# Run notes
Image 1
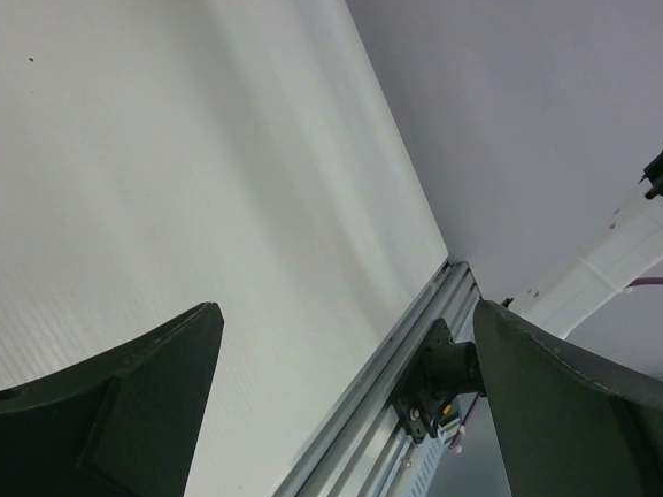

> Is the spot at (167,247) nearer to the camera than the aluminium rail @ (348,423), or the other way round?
The spot at (167,247)
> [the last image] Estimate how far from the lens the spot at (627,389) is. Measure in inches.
2.9 inches
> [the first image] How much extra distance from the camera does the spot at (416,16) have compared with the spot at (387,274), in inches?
6.1 inches
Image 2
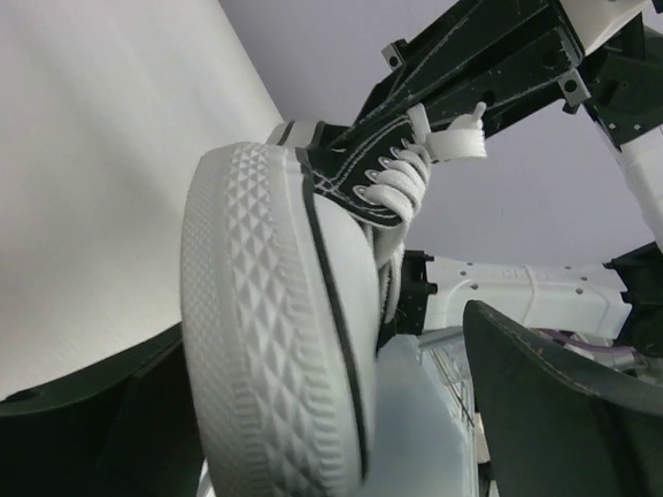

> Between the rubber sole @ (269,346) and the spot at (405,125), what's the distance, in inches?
6.7 inches
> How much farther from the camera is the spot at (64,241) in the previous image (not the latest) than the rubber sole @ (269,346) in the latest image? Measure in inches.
7.5 inches
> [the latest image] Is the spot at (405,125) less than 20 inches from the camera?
Yep
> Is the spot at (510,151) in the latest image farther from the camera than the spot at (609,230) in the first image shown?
Yep
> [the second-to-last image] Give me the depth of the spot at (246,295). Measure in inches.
14.6 inches
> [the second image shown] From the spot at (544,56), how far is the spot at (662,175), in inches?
7.6 inches
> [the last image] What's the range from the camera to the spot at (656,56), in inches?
10.8 inches
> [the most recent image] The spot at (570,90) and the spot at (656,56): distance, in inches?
4.0 inches
